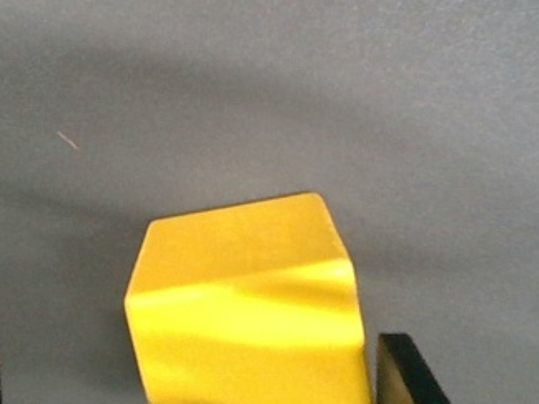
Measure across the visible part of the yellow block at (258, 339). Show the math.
Actual span ≈ 4.7 cm
Endpoints: (138, 361), (361, 322)
Span in pixels = √((361 - 138)² + (361 - 322)²) = 226 px
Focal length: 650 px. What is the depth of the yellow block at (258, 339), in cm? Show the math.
Distance from the camera = focal length × actual span / span in pixels = 650 × 4.7 / 226 = 13.5 cm
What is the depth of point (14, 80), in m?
0.173
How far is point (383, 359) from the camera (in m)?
0.140
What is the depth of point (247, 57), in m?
0.173
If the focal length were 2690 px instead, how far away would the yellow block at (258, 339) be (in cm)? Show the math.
Distance from the camera = focal length × actual span / span in pixels = 2690 × 4.7 / 226 = 55.9 cm
